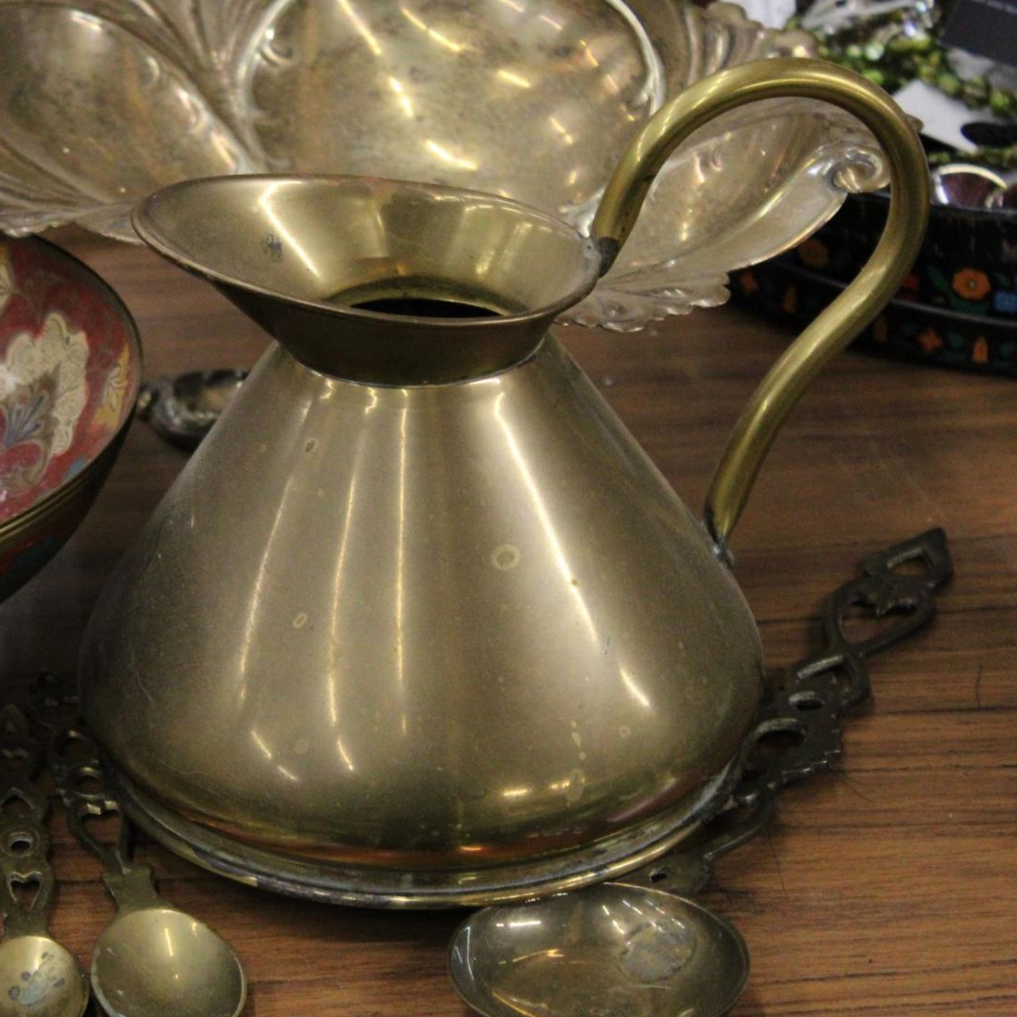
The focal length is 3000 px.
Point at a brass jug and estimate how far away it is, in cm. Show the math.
Position in the image: (445, 546)
Edges: (270, 887), (735, 68)
Size in the image = √((735 - 270)² + (887 - 68)²) = 942 px
Actual size ≈ 19.0 cm
Distance from the camera = focal length · actual size / size in the image = 3000 · 19.0 / 942 = 60.5 cm
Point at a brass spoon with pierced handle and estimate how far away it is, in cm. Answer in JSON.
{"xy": [25, 892], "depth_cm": 63.4}
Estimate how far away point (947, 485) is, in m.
0.763
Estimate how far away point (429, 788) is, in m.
0.596
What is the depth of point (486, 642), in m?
0.594
